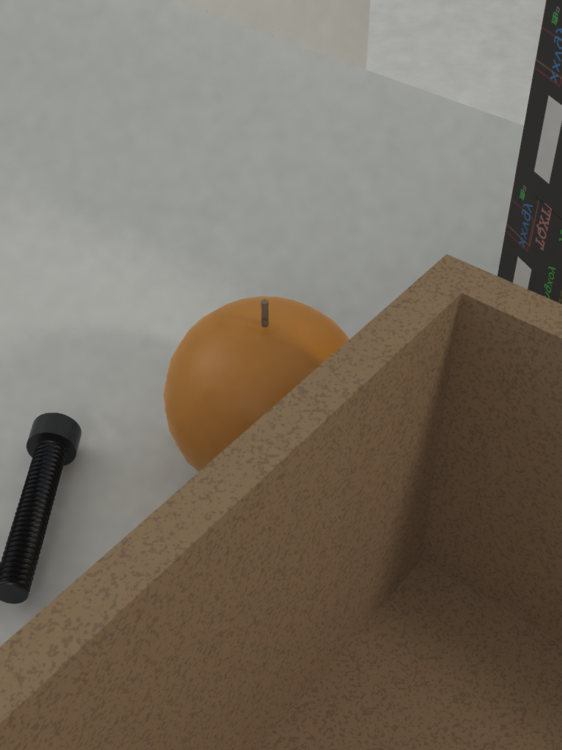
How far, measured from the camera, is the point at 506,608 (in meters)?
0.34

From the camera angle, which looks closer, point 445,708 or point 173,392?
point 445,708

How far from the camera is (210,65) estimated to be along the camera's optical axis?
633mm

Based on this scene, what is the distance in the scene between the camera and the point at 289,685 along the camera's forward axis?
308mm

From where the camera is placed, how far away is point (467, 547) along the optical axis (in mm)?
340

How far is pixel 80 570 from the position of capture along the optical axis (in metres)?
0.36

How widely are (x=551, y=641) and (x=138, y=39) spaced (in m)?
0.47

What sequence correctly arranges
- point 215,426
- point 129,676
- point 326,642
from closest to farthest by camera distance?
1. point 129,676
2. point 326,642
3. point 215,426

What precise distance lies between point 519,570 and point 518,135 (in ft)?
1.03

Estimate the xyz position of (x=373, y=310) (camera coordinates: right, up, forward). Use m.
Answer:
(0.041, 0.028, 0.463)

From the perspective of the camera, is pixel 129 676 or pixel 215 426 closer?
pixel 129 676

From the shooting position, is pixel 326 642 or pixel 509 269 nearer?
pixel 326 642

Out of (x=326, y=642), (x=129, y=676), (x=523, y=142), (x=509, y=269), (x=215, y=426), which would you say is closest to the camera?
(x=129, y=676)

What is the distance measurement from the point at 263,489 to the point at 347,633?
11.4 centimetres

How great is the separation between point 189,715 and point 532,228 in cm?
22.5

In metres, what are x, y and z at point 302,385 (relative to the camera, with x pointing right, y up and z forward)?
(0.005, -0.003, 0.255)

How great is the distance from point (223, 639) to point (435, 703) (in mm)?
98

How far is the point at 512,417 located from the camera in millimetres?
294

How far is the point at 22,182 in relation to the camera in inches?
21.22

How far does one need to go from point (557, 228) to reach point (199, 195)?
0.21m

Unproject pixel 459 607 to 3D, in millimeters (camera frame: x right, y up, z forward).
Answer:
(59, -77, 346)

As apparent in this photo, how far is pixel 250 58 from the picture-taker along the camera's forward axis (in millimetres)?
639

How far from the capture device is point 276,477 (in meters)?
0.24
